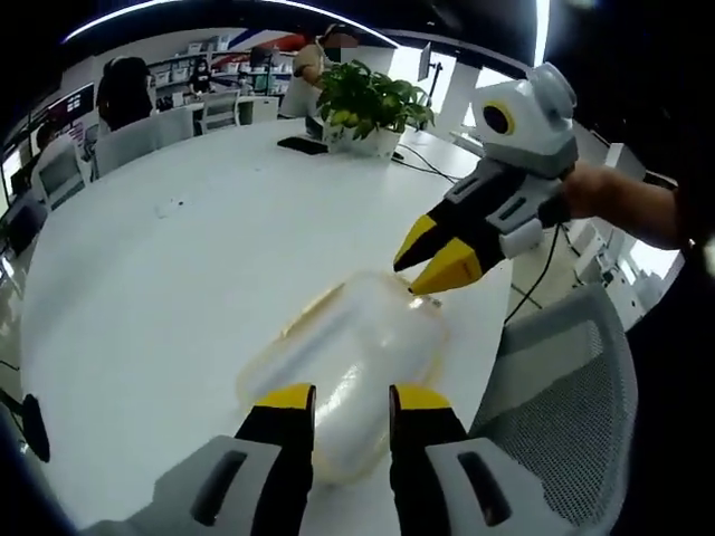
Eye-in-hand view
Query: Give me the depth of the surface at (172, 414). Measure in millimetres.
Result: 144 millimetres
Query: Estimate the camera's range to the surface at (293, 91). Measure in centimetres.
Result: 114.3 centimetres
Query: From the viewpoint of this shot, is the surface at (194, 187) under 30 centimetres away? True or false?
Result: False
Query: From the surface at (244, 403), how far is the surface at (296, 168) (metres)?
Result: 0.533 metres
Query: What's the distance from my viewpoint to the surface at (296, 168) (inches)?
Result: 21.2 inches
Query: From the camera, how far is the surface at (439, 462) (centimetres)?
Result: 4.7 centimetres
